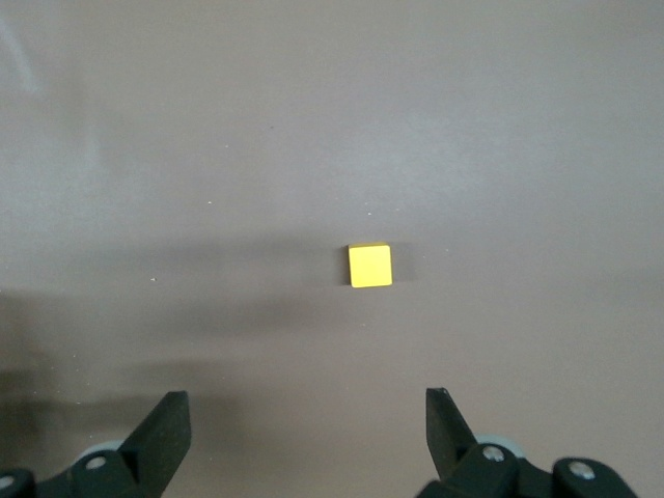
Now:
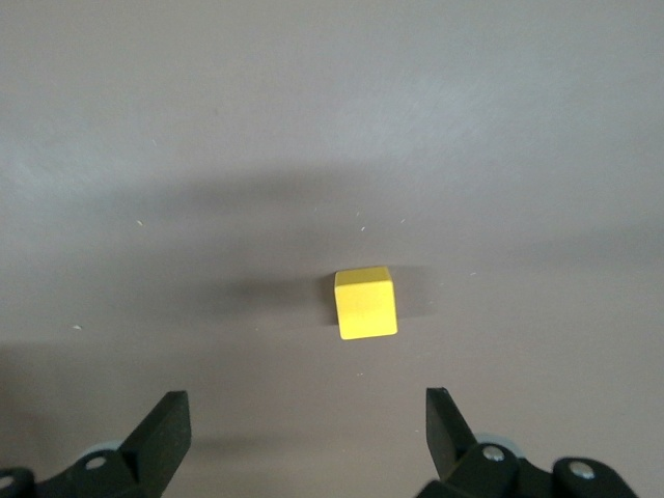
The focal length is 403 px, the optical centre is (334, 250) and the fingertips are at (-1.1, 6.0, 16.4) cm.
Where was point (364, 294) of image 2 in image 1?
[369, 253]
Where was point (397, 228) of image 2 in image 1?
[395, 215]
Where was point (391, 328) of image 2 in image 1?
[388, 280]
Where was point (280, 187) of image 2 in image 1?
[308, 180]
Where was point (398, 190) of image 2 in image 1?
[396, 187]
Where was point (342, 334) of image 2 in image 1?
[351, 282]
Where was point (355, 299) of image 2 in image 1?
[361, 256]
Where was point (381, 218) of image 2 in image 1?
[382, 207]
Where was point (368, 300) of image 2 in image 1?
[372, 257]
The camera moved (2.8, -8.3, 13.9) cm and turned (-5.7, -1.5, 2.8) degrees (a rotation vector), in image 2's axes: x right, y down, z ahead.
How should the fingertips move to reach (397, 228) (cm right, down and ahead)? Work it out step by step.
In image 1: (395, 215)
Lens distortion: small
Without the rotation = (395, 215) rotated by (5.7, 1.5, -2.8) degrees = (404, 171)
Parallax in y = 171 - 228 = -57 px
Pixels from centre = 171 - 250 = -79 px
Depth = (focal length × move down - pixels from centre × move ahead) / parallax = (403 × (-8.3) - (-79) × 13.9) / (-57) = (-3344.9 - (-1098.1)) / (-57) = -2246.8 / (-57) = 39.4 cm
Right of the camera = (x - centre x) × depth / focal length = (397 - 334) × 39.4 / 403 = 6.2 cm
Down from the camera = (y - centre y) × depth / focal length = (228 - 250) × 39.4 / 403 = -2.2 cm
From the fingertips = (right, down, depth) - fingertips = (6.2, -2.2, 39.4) - (-1.1, 6.0, 16.4) = (7.3, -8.2, 23.0) cm
Is that point where the fingertips would close? no
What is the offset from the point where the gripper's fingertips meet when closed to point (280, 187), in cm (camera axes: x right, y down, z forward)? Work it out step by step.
In image 1: (308, 180)
Lens distortion: small
Without the rotation = (308, 180) rotated by (5.7, 1.5, -2.8) degrees = (314, 139)
Parallax in y = 139 - 187 = -48 px
Pixels from centre = 139 - 250 = -111 px
Depth = (focal length × move down - pixels from centre × move ahead) / parallax = (403 × (-8.3) - (-111) × 13.9) / (-48) = (-3344.9 - (-1542.9)) / (-48) = -1802 / (-48) = 37.5 cm
Right of the camera = (x - centre x) × depth / focal length = (280 - 334) × 37.5 / 403 = -5.0 cm
Down from the camera = (y - centre y) × depth / focal length = (187 - 250) × 37.5 / 403 = -5.9 cm
From the fingertips = (right, down, depth) - fingertips = (-5.0, -5.9, 37.5) - (-1.1, 6.0, 16.4) = (-3.9, -11.9, 21.1) cm
Is that point where the fingertips would close? no
